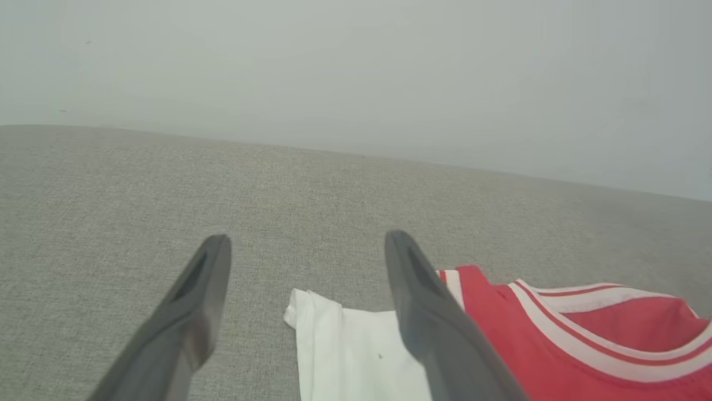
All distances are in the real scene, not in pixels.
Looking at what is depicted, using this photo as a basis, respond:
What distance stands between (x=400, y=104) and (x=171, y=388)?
589 mm

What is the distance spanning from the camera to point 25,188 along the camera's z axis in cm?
30.0

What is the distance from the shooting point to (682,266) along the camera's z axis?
0.370 metres

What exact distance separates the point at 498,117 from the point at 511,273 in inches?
15.55

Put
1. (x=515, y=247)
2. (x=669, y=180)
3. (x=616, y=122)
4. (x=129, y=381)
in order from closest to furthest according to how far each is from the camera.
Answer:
(x=129, y=381)
(x=515, y=247)
(x=616, y=122)
(x=669, y=180)

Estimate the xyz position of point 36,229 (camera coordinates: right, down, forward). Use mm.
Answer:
(-234, 21, 263)

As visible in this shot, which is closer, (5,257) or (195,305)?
(195,305)

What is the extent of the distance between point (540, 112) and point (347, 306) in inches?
20.98

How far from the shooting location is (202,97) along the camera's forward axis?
1.911 feet

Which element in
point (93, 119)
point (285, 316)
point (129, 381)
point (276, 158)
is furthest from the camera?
point (93, 119)

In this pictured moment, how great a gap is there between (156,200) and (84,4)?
0.383 metres

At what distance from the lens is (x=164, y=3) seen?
1.668ft

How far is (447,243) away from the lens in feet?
1.078

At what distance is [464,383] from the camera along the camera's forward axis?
0.064m

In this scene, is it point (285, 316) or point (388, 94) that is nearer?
point (285, 316)

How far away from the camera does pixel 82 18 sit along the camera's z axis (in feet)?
1.663

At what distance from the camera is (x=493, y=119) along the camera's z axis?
643 millimetres

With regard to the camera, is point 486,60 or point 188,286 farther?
point 486,60

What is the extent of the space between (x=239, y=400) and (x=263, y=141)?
0.488 meters

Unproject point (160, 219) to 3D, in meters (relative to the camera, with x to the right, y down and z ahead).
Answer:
(-0.154, 0.015, 0.292)

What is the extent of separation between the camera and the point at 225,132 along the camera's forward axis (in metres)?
0.614

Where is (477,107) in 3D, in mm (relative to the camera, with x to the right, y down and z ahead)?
(187, -146, 628)

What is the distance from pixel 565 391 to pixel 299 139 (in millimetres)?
502
